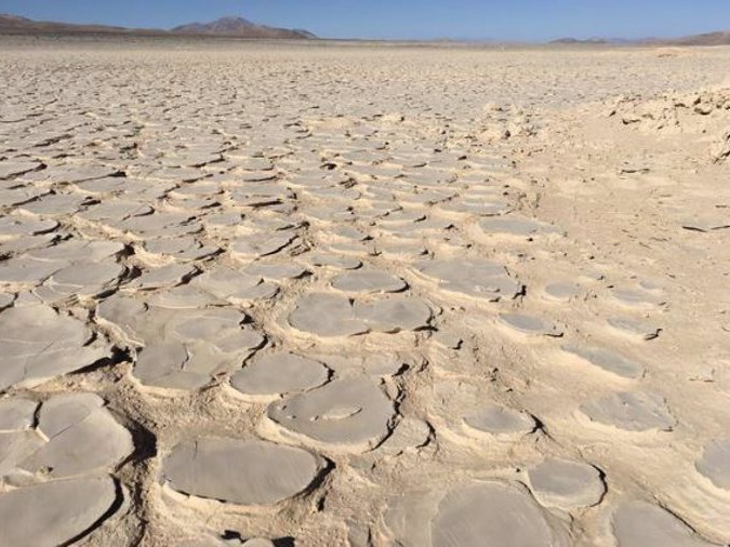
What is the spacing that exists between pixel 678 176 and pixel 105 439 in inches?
112

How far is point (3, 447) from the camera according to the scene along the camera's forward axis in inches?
40.8

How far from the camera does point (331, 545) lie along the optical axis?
2.83ft

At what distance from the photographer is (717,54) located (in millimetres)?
17670

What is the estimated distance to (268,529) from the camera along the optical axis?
0.88 metres

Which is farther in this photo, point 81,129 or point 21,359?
point 81,129

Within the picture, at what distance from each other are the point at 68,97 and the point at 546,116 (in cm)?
468

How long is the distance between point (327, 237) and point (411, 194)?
0.71 m

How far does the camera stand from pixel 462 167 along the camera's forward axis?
3278 mm

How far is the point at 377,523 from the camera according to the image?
898 mm

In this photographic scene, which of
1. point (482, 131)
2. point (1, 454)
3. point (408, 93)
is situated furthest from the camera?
point (408, 93)

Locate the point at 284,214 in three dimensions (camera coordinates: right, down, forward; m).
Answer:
(-0.31, -0.23, 2.41)

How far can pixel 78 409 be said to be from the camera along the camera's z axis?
1.15 m

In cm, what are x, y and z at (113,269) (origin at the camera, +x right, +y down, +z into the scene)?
(-74, -1, 181)

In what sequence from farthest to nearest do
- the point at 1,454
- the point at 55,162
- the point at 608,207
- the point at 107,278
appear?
the point at 55,162 > the point at 608,207 > the point at 107,278 > the point at 1,454

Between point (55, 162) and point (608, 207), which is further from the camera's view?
point (55, 162)

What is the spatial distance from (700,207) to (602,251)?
0.76 m

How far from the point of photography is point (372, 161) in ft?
11.2

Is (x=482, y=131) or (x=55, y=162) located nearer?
(x=55, y=162)

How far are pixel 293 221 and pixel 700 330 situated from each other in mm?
1408

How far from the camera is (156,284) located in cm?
172

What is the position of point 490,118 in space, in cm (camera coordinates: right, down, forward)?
(101, -125, 497)

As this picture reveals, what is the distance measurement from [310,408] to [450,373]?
318 mm
